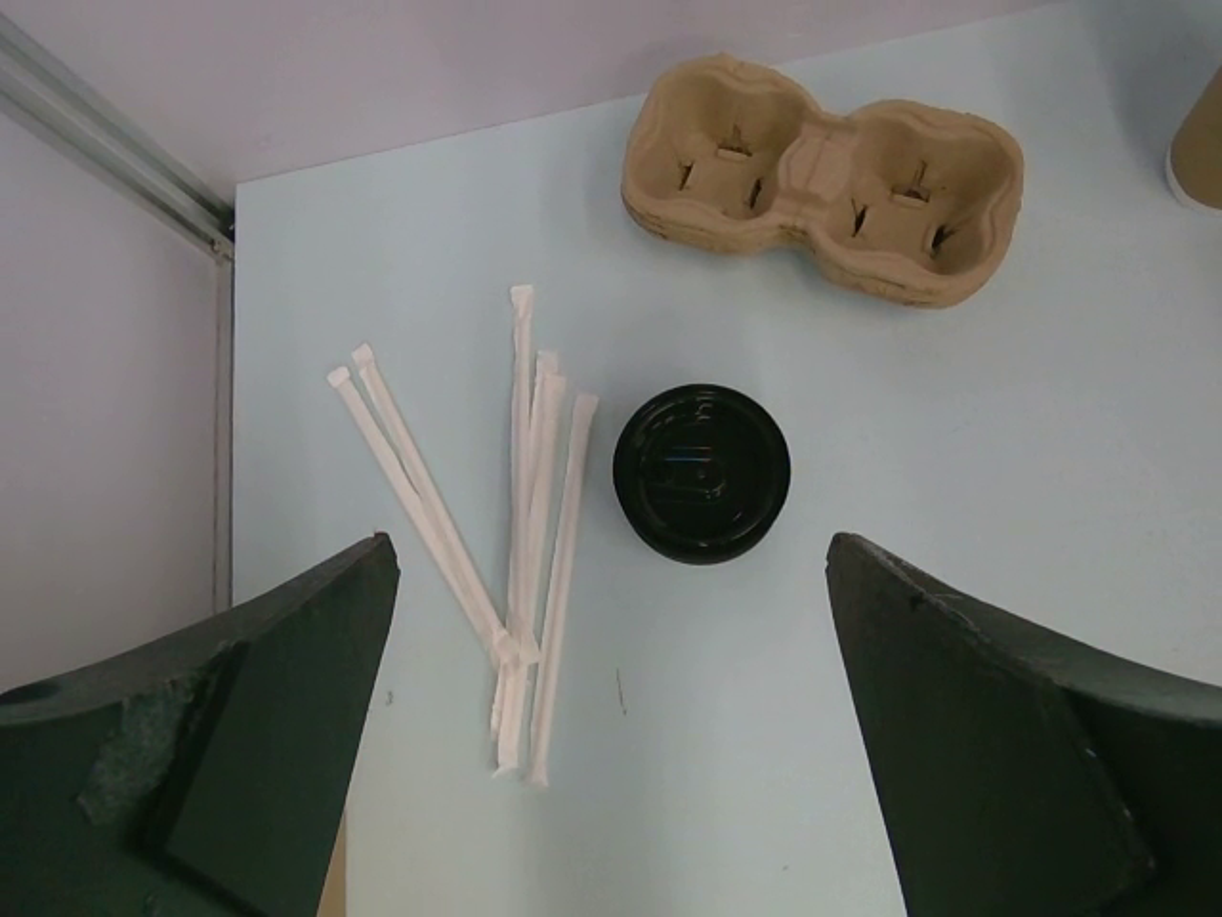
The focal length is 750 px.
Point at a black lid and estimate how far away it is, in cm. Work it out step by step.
Position in the image: (701, 472)
Edge pixels: (701, 384), (701, 564)
Span in the image = 564 - 384 = 180 px
Physical span: about 9.3 cm
Distance = focal length * physical span / span in the image = 750 * 9.3 / 180 = 38.8 cm
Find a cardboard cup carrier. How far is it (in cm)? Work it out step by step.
Position in the image: (821, 182)
Edge pixels: (631, 136), (1013, 227)
Span in the image = sqrt((1013 - 631)^2 + (227 - 136)^2) = 393 px
Physical span: about 21.0 cm
Distance = focal length * physical span / span in the image = 750 * 21.0 / 393 = 40.1 cm
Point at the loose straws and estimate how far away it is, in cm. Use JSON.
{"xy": [533, 512], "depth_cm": 44.9}
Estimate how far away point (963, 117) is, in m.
0.395
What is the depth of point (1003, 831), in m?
0.083
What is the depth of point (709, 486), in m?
0.398
